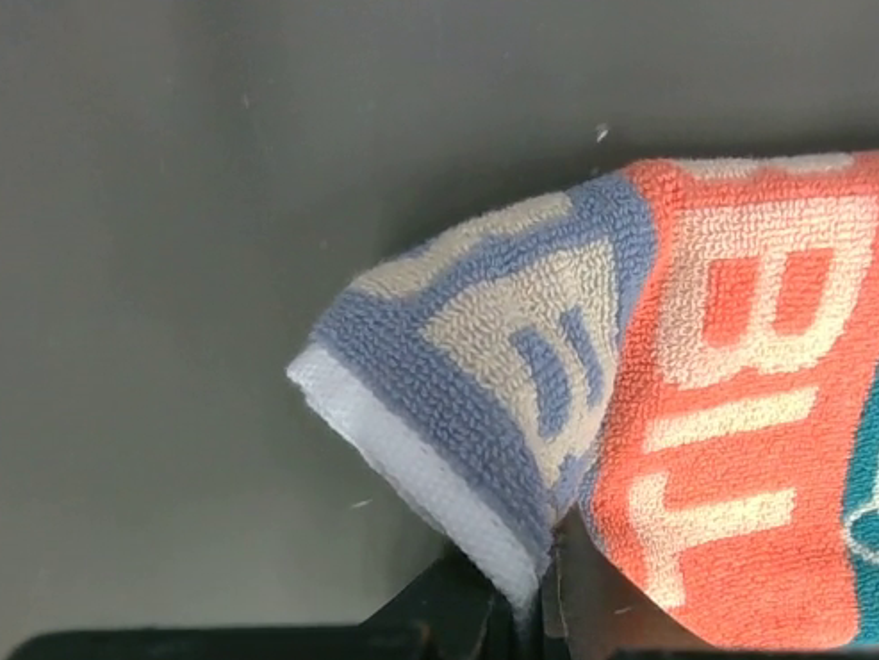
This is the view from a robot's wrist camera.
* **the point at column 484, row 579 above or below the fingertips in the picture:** Below.
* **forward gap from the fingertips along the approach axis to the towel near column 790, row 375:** 2.0cm.
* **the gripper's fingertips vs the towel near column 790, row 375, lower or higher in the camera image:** Lower.
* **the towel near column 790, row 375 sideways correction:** 5.5cm right.
